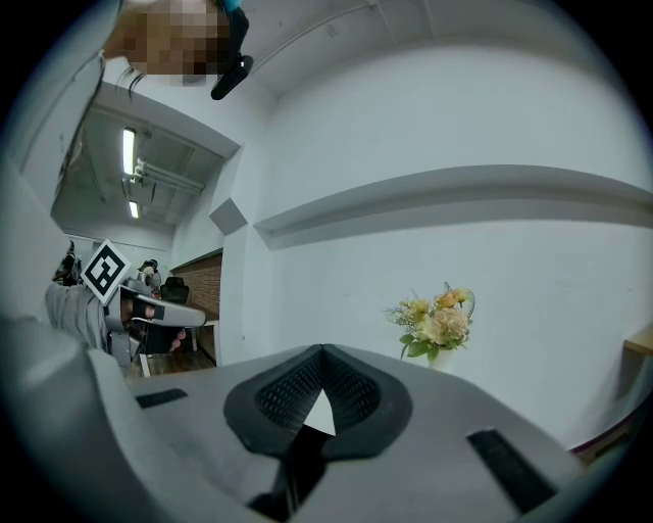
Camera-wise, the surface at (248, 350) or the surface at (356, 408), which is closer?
the surface at (356, 408)
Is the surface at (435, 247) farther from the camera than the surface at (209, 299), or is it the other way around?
the surface at (209, 299)
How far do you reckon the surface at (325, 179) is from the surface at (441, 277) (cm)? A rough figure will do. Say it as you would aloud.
sixty-four centimetres
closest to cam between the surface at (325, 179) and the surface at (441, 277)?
the surface at (441, 277)
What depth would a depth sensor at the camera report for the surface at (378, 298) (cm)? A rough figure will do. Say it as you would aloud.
sixty-four centimetres
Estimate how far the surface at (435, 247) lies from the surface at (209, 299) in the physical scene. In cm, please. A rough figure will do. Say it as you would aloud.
two hundred twenty-seven centimetres
